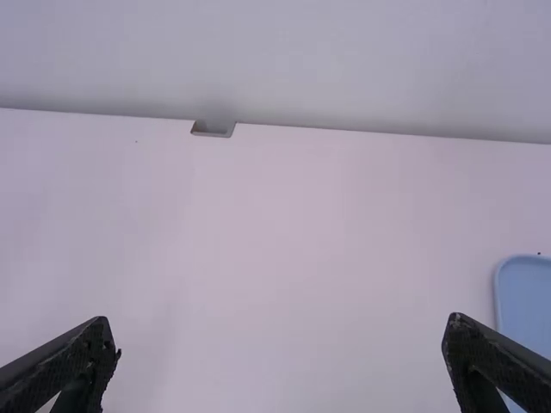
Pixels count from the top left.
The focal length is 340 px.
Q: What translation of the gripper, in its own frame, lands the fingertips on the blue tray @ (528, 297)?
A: right 24.4cm; down 14.6cm; forward 18.7cm
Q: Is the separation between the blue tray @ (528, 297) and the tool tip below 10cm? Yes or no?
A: no
